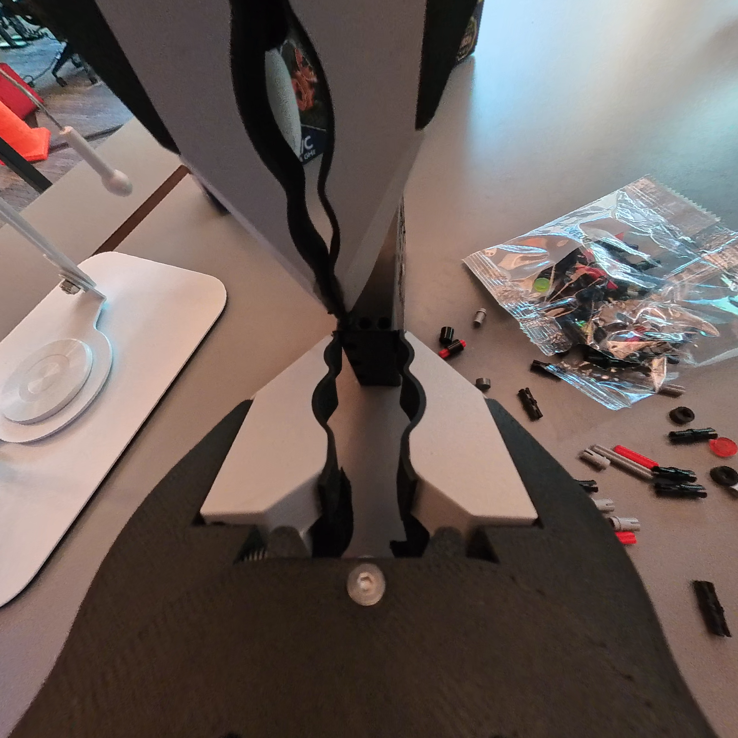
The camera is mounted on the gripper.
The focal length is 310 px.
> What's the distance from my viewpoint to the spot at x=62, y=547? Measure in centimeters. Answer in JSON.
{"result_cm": 16.6}
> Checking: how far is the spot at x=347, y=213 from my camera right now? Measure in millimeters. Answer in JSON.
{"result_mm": 83}
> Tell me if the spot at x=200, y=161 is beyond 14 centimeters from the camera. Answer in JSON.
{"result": false}
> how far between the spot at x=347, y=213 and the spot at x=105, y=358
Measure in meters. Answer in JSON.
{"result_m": 0.219}
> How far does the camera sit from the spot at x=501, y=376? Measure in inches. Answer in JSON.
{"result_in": 6.6}
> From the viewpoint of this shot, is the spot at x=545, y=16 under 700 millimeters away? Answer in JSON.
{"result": true}
